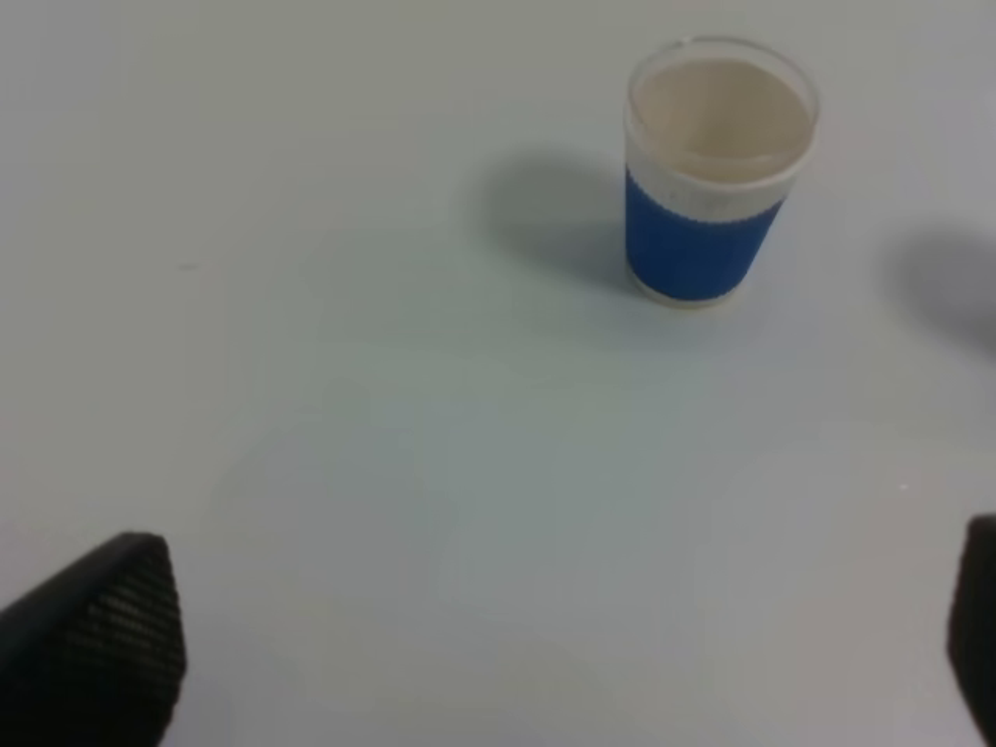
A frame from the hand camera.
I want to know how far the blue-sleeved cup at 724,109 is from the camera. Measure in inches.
14

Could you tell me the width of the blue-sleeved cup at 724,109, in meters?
0.06

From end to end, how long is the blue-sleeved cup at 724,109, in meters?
0.11

